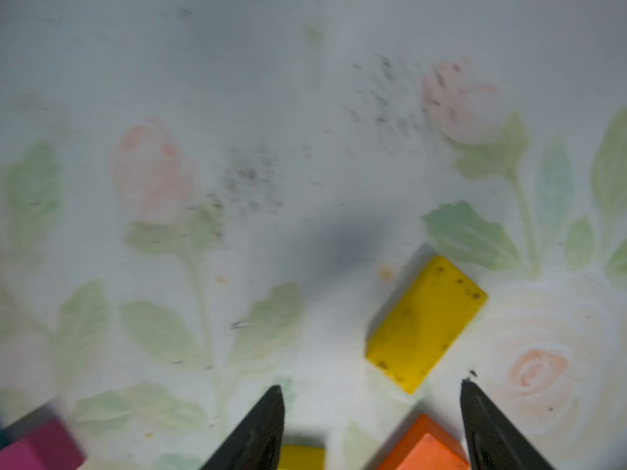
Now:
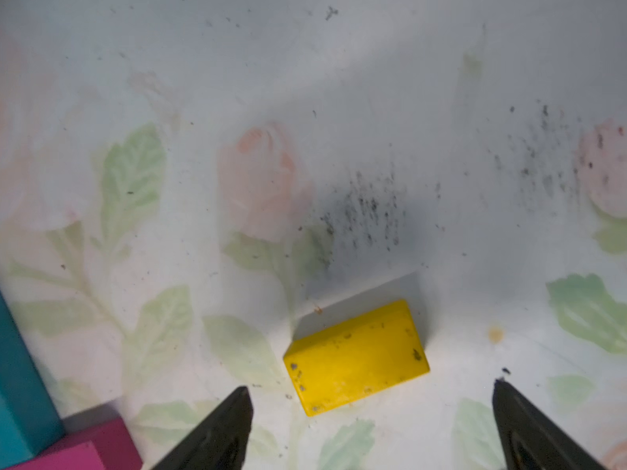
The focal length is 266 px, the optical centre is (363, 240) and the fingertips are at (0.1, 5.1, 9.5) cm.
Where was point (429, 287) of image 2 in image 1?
[316, 241]
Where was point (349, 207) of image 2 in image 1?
[230, 181]
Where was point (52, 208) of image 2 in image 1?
out of view
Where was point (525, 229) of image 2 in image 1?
[391, 170]
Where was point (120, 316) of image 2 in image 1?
[43, 320]
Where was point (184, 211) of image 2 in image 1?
[84, 212]
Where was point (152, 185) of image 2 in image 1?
[52, 193]
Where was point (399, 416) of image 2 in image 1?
[314, 367]
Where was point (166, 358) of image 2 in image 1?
[90, 352]
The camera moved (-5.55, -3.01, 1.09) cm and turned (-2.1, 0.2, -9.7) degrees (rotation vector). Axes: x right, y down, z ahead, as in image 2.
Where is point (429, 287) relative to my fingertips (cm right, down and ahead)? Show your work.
Same point in image 1: (316, 241)
Lens distortion: small
Corrected for the turn = (316, 241) rotated by (2.1, -0.2, 9.7) degrees = (316, 223)
Disparity in x = 316 - 429 = -113 px
Pixels from centre = 316 - 363 = -47 px
Depth = (focal length * move right - pixels from centre * move ahead) / disparity = (266 * (-5.55) - (-47) * 1.09) / (-113) = (-1476.3 - (-51.23)) / (-113) = -1425.07 / (-113) = 12.6 cm
Right of the camera: about 3.1 cm
Down from the camera: about 2.1 cm
Offset = (right, down, depth) - fingertips = (3.1, 2.1, 12.6) - (0.1, 5.1, 9.5) = (3.0, -3.0, 3.1) cm
Between the fingers? no
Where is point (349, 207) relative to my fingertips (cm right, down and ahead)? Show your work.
Same point in image 1: (230, 181)
Lens distortion: small
Corrected for the turn = (230, 181) rotated by (2.1, -0.2, 9.7) degrees = (240, 149)
Disparity in x = 240 - 349 = -109 px
Pixels from centre = 240 - 363 = -123 px
Depth = (focal length * move right - pixels from centre * move ahead) / disparity = (266 * (-5.55) - (-123) * 1.09) / (-109) = (-1476.3 - (-134.07)) / (-109) = -1342.23 / (-109) = 12.3 cm
Right of the camera = (x - centre x) * depth / focal length = (349 - 363) * 12.3 / 266 = -0.6 cm
Down from the camera = (y - centre y) * depth / focal length = (207 - 240) * 12.3 / 266 = -1.5 cm
Offset = (right, down, depth) - fingertips = (-0.6, -1.5, 12.3) - (0.1, 5.1, 9.5) = (-0.7, -6.6, 2.8) cm
Between the fingers? no
